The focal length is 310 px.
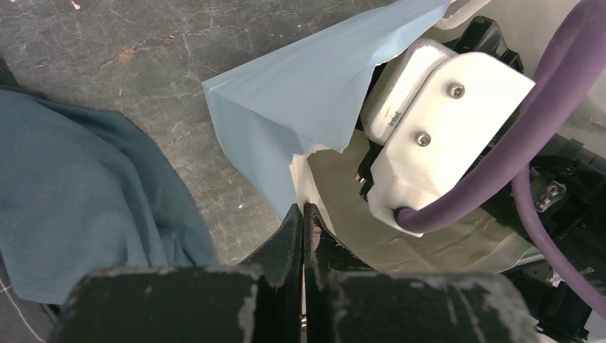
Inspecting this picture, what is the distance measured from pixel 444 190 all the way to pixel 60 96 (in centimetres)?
35.3

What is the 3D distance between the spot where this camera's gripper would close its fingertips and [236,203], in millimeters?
235

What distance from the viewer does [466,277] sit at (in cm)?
3.3

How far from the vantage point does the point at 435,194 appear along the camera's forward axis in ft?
0.381

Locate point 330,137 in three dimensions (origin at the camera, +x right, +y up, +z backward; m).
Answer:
(0.009, 0.014, -0.120)

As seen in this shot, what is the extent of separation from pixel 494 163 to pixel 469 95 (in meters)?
0.042

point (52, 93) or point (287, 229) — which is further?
point (52, 93)

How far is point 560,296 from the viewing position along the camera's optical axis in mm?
469

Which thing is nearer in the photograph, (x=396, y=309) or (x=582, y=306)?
(x=396, y=309)

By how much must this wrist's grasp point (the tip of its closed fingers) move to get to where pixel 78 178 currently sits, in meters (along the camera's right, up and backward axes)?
(-0.171, 0.014, -0.082)

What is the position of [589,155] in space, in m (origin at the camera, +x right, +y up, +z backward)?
(0.142, 0.009, -0.154)

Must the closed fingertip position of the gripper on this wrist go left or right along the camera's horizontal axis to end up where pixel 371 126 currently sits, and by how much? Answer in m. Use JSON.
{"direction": "right", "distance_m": 0.027}

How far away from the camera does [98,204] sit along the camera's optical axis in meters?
0.233

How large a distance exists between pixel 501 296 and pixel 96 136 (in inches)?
12.39

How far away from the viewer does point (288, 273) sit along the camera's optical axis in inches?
2.85

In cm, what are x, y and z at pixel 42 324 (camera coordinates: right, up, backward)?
(-20.2, -11.6, -23.3)

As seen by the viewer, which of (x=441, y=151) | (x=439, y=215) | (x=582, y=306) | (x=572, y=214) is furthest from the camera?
(x=582, y=306)

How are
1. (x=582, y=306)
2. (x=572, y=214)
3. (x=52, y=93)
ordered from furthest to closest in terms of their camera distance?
(x=582, y=306) → (x=52, y=93) → (x=572, y=214)

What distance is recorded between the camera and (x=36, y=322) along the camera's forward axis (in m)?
0.232

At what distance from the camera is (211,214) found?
1.183 feet

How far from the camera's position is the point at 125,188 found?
0.252 meters

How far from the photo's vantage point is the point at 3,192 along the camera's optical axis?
0.221 metres

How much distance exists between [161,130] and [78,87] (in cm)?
8.4

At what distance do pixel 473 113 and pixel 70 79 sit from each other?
35.4cm

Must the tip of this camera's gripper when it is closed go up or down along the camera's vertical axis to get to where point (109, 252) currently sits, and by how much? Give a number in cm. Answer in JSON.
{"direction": "down", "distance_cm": 4.3}

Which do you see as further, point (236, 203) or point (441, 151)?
point (236, 203)
